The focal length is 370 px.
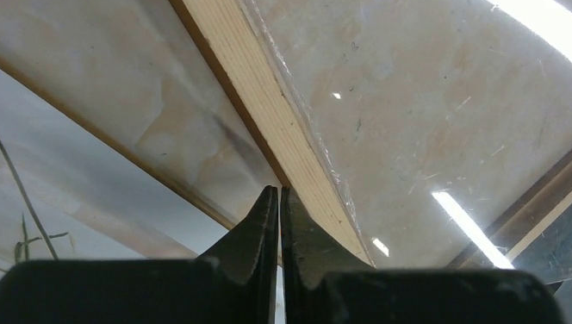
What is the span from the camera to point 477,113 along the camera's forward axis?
22.4cm

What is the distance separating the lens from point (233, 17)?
0.12 meters

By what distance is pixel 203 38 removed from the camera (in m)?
0.12

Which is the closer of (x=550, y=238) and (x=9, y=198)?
(x=9, y=198)

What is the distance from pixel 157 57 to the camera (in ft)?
0.41

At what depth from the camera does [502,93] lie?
0.23 m

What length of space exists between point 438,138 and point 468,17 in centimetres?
6.6

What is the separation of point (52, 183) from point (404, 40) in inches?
6.21

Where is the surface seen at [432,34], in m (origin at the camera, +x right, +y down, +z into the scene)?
(0.073, -0.063, 0.182)

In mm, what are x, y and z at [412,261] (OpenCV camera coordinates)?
(84, 66, 252)

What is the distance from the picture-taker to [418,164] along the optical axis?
0.706ft

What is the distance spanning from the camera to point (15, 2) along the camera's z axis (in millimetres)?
100

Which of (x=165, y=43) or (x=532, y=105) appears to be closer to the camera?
(x=165, y=43)

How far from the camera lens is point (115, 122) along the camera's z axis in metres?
0.12

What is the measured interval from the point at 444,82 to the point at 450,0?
4.2 centimetres

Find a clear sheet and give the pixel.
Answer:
(442, 113)

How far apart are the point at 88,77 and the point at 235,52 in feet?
0.16

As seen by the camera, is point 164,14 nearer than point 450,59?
Yes
